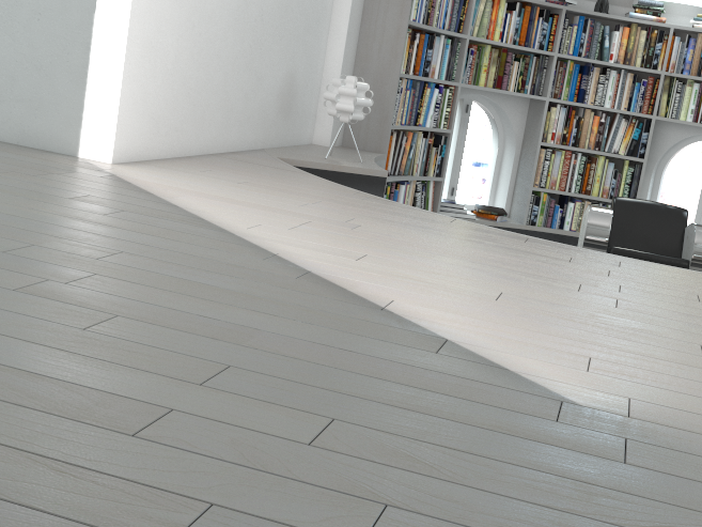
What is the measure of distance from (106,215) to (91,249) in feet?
1.65

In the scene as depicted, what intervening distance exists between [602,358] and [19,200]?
191 cm

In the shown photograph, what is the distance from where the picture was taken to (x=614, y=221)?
246 inches

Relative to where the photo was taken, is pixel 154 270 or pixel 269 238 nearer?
pixel 154 270

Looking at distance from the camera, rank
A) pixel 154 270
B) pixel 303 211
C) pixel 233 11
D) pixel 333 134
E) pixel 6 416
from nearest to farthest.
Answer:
pixel 6 416 < pixel 154 270 < pixel 303 211 < pixel 233 11 < pixel 333 134

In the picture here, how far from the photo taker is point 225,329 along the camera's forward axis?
2.08 metres

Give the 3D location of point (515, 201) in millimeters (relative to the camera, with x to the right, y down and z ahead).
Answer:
(1457, -548, 8300)

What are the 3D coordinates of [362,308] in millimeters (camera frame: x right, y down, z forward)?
(31, 114, 2429)

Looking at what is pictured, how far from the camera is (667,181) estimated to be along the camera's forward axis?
30326mm

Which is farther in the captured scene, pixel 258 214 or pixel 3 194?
pixel 258 214

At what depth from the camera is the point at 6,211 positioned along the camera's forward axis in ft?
9.58

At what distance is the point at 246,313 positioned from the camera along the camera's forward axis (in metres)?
2.22

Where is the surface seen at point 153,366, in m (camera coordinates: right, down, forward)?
(-0.36, 0.19, 1.79)

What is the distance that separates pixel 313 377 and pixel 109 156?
2.64 metres

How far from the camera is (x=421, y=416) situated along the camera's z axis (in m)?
1.74

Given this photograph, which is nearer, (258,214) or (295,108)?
(258,214)

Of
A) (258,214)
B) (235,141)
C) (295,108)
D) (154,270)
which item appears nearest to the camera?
(154,270)

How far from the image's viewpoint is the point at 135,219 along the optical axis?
3.09m

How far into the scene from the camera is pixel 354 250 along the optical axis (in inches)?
124

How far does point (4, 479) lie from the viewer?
129 cm

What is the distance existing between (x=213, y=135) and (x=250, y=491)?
155 inches

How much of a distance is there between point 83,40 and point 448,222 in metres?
1.77

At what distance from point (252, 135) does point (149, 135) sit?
1226mm
